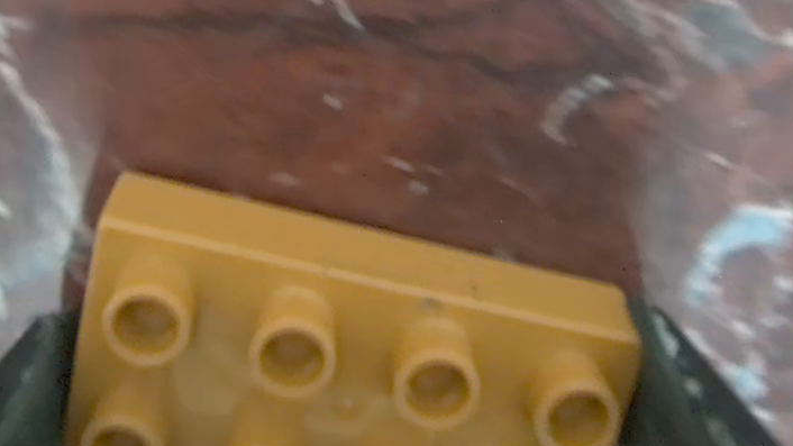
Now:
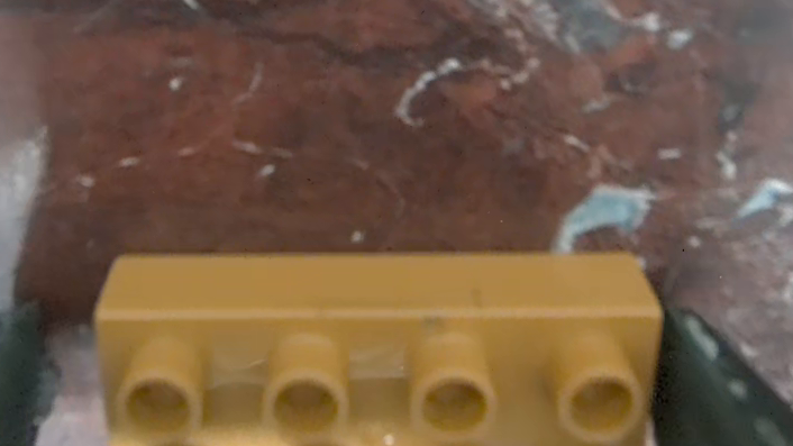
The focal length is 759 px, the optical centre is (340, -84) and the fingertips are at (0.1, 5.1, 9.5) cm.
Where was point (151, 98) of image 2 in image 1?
[308, 115]
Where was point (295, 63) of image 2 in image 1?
[450, 81]
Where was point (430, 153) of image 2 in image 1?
[578, 170]
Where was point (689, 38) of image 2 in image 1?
out of view
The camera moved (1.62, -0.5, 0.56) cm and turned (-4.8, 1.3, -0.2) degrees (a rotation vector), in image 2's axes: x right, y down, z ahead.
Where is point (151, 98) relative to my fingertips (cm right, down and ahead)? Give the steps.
Same point in image 1: (308, 115)
Lens distortion: small
Corrected for the turn = (308, 115) rotated by (4.8, -1.3, 0.2) degrees = (291, 48)
Parallax in x = 291 - 151 = 140 px
Pixels from centre = 291 - 340 = -49 px
Depth = (focal length · move right - pixels from centre · move ahead) / parallax = (759 · 1.62 - (-49) · 0.56) / 140 = (1229.58 - (-27.44)) / 140 = 1257.02 / 140 = 9.0 cm
Right of the camera ≈ -2.2 cm
Down from the camera ≈ 2.0 cm
From the fingertips = (right, down, depth) - fingertips = (-2.2, 2.0, 9.0) - (0.1, 5.1, 9.5) = (-2.3, -3.1, -0.5) cm
Between the fingers? no
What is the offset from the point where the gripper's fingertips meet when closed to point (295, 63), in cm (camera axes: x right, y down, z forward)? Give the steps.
Same point in image 1: (450, 81)
Lens distortion: small
Corrected for the turn = (450, 81) rotated by (4.8, -1.3, 0.2) degrees = (431, 15)
Parallax in x = 431 - 295 = 136 px
Pixels from centre = 431 - 340 = 91 px
Depth = (focal length · move right - pixels from centre · move ahead) / parallax = (759 · 1.62 - 91 · 0.56) / 136 = (1229.58 - 50.96) / 136 = 1178.62 / 136 = 8.7 cm
Right of the camera = (x - centre x) · depth / focal length = (295 - 340) · 8.7 / 759 = -0.5 cm
Down from the camera = (y - centre y) · depth / focal length = (63 - (-84)) · 8.7 / 759 = 1.7 cm
From the fingertips = (right, down, depth) - fingertips = (-0.5, 1.7, 8.7) - (0.1, 5.1, 9.5) = (-0.6, -3.4, -0.8) cm
Between the fingers? no
